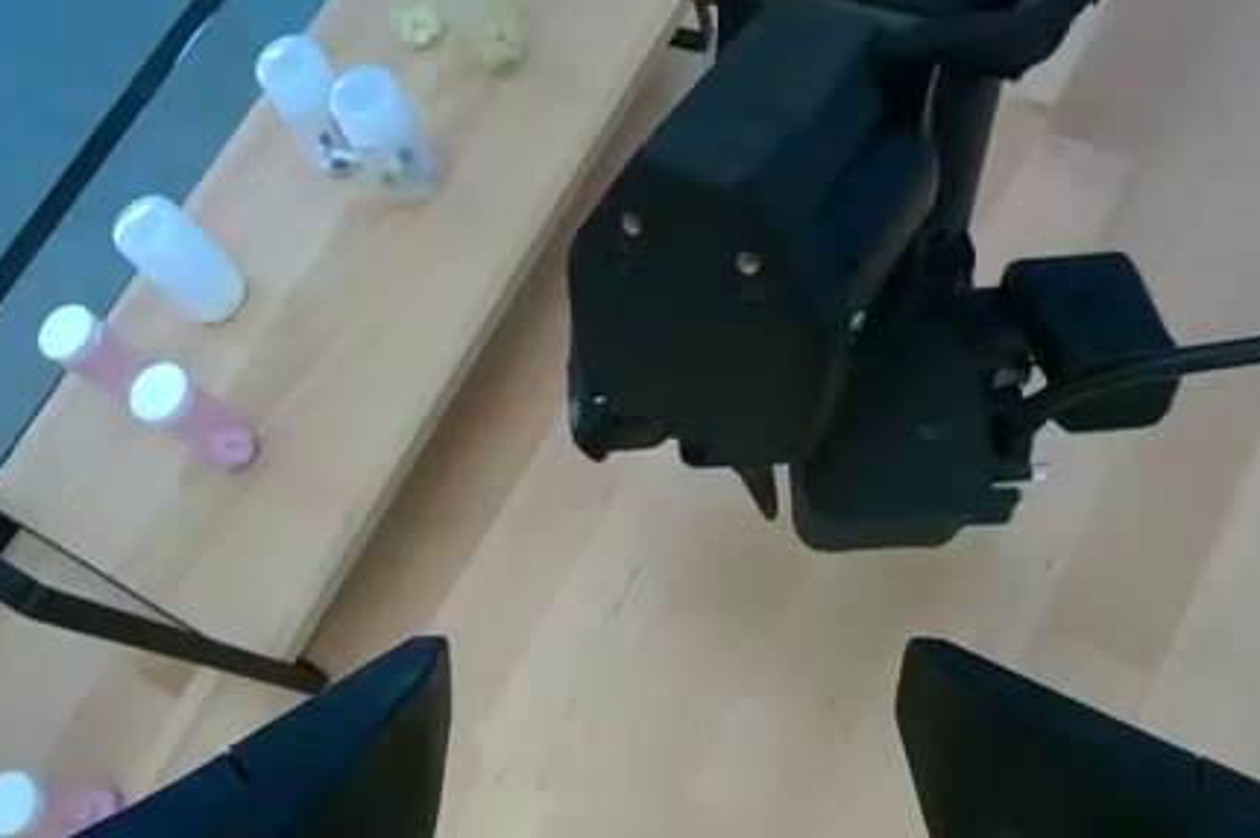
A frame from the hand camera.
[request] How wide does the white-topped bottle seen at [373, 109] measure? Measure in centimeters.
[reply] 3.2 cm
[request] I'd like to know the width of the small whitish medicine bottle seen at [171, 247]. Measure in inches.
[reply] 1.3 in
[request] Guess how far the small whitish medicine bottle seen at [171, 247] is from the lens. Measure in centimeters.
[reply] 43.2 cm
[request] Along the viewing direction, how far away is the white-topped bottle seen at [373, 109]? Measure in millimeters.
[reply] 422 mm
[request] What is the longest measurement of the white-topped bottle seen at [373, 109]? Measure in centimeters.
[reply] 6.5 cm
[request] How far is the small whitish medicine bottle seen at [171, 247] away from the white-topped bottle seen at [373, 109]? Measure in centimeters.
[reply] 11.2 cm
